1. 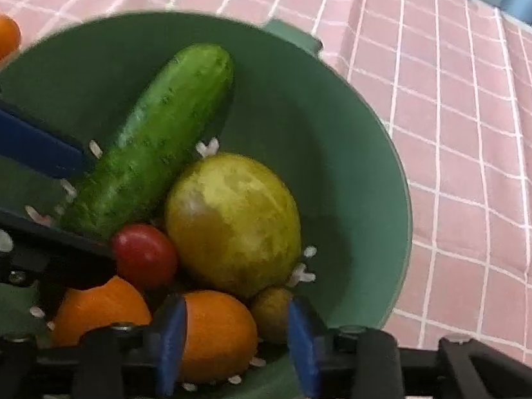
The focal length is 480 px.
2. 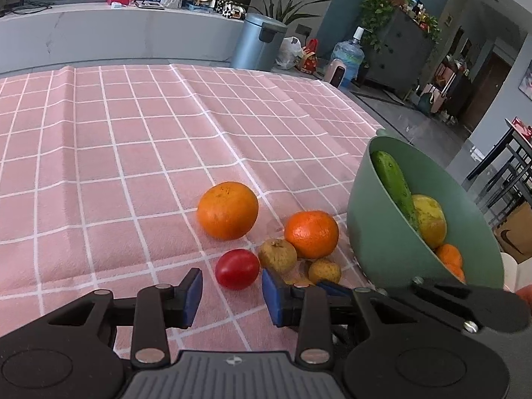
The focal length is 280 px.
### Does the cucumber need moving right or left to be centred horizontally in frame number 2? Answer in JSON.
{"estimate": "left"}

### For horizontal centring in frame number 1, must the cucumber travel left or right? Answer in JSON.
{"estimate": "right"}

